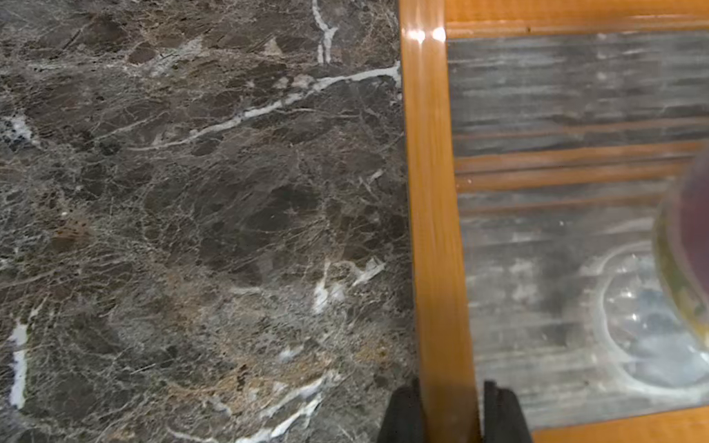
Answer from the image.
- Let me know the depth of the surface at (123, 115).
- ~33 cm.
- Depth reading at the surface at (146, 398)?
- ~28 cm.
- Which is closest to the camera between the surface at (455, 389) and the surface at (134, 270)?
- The surface at (455, 389).
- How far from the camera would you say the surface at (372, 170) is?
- ~30 cm.
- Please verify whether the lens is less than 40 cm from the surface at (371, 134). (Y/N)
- Y.
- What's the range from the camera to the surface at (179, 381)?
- ~28 cm.
